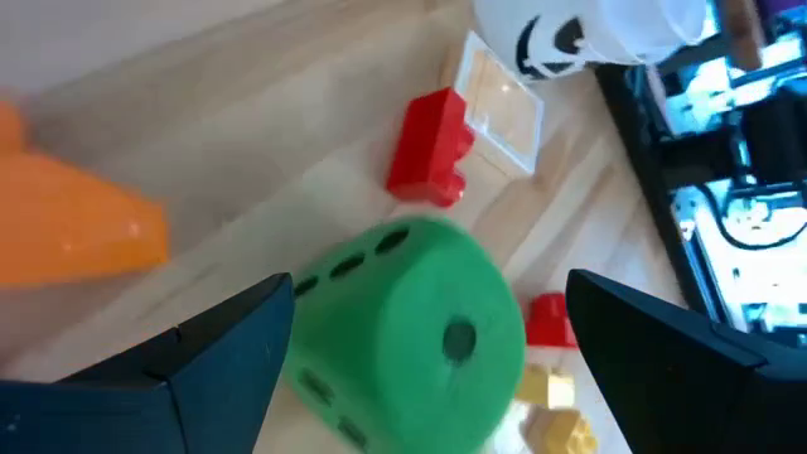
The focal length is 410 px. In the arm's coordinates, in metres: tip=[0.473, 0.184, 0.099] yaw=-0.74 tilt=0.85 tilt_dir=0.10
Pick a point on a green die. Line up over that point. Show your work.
Green die: pixel (416, 314)
Where the gripper would land: (375, 300)
Gap right in the image ≈ 0.015 m
Gap up in the image ≈ -0.004 m
Image right, in the arm's axes = (cos(yaw), sin(yaw)) = (cos(-0.74), sin(-0.74)) = (0.738, -0.674)
Image up, in the arm's axes = (-sin(yaw), cos(yaw)) = (0.674, 0.738)
Move = gap right × image right + gap up × image up = 0.015 × (0.738, -0.674) + (-0.004) × (0.674, 0.738) = (0.008, -0.013) m
Goal = tip + move = (0.473, 0.184) + (0.008, -0.013) = (0.481, 0.171) m
Distance to move = √(0.008² + (-0.013)²) = 0.015 m
Lined up before the move (within 0.02 m)? 0.015 < 0.02, so yes
